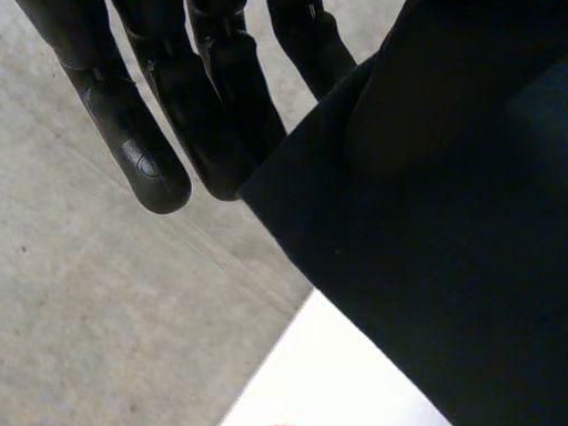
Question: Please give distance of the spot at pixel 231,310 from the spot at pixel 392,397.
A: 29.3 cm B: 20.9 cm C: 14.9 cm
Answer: A

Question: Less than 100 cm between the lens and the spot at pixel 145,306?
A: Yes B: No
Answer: A

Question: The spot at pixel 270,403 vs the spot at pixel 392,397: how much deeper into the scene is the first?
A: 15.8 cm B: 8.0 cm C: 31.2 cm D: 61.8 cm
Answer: A

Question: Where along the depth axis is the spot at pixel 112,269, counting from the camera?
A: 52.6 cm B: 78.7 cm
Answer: A

